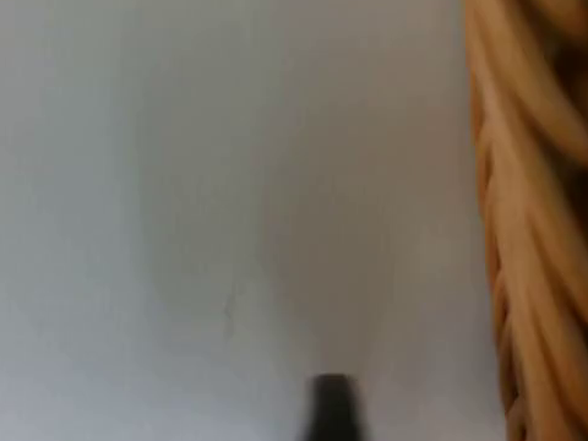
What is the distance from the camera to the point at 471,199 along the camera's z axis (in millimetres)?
147

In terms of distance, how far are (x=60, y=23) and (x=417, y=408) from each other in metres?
0.100

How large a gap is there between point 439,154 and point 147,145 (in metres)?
0.055

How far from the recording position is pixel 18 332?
137mm

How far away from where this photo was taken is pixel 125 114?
0.134 metres

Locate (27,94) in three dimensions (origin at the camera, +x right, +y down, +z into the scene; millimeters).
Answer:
(-47, -22, 131)

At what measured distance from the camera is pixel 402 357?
0.151 metres

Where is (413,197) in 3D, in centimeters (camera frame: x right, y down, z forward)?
(2.3, -0.4, 14.6)

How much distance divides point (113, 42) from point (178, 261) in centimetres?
4.1

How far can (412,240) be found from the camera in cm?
14.8

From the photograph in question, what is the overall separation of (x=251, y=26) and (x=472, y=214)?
0.182 ft

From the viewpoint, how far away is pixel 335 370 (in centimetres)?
14.8

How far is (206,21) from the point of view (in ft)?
0.439

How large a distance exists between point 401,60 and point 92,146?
5.9cm

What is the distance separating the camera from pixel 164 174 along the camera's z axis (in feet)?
0.450

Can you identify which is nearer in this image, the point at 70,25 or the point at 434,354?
the point at 70,25

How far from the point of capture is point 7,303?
13.6 centimetres

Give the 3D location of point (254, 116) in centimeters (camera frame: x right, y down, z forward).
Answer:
(-0.7, -1.9, 13.8)
